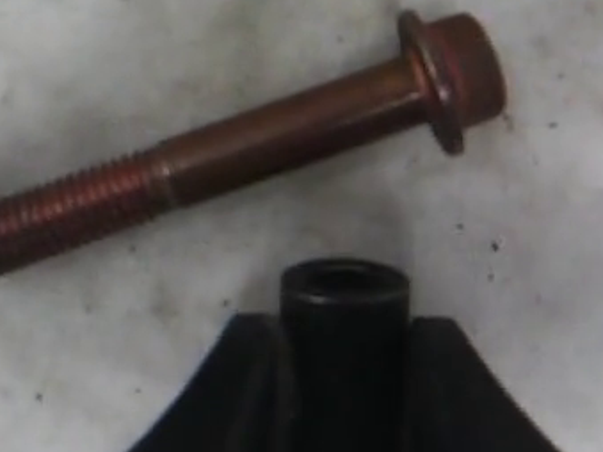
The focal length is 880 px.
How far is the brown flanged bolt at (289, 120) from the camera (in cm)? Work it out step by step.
True size ~ 6.6 cm
Edges: (7, 195), (498, 65)
Apparent size = sqrt((498 - 7)**2 + (195 - 65)**2) = 508 px
Distance = focal length * true size / apparent size = 880 * 6.6 / 508 = 11.4 cm
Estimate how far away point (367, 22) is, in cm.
12.3
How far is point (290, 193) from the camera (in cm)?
12.6
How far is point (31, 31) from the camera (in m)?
0.12
